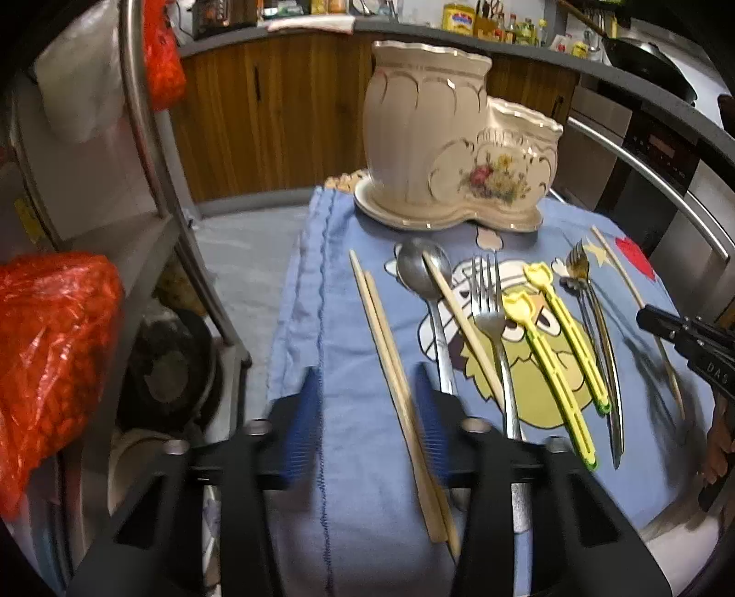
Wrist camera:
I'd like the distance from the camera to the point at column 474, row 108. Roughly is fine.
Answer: I'd say 142 mm.
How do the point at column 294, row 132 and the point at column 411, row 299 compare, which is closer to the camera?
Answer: The closer one is the point at column 411, row 299.
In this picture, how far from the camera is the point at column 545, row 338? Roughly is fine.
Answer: It's 171 mm away.
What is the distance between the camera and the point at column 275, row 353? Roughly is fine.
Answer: Its depth is about 157 mm.
